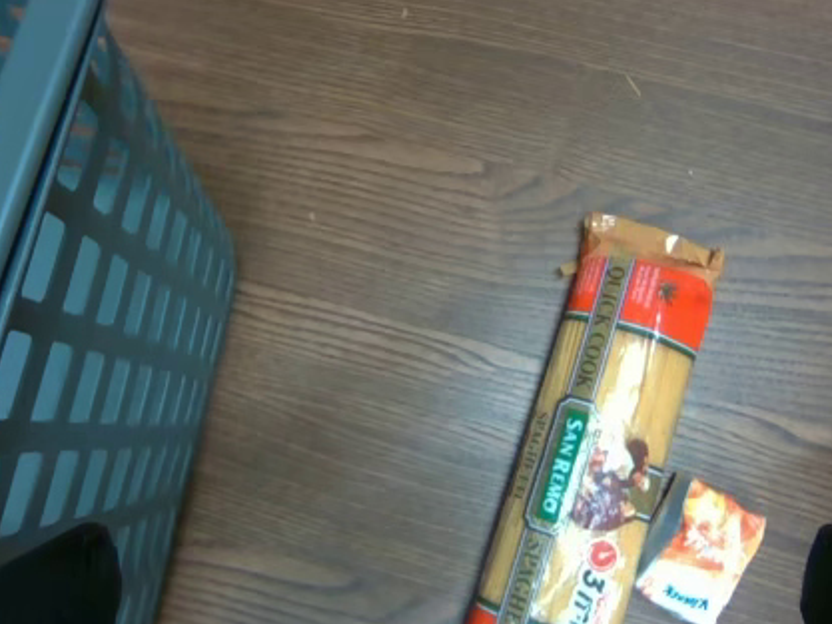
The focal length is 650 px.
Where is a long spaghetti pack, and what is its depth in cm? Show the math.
Position in the image: (583, 493)
Edges: (521, 449), (663, 492)
Apparent span = √((663 − 521)² + (492 − 449)²) = 148 px
Physical span ≈ 8.6 cm
Depth = focal length × physical span / apparent span = 650 × 8.6 / 148 = 37.8 cm
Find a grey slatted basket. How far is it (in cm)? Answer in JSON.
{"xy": [24, 264], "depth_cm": 16.3}
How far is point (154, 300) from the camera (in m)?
0.29
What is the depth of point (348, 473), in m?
0.41
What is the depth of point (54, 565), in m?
0.08
